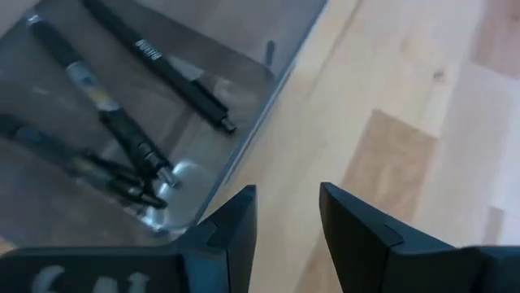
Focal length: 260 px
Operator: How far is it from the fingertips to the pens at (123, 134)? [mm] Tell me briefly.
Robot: Distance from the fingertips to the pens at (123, 134): 102 mm.
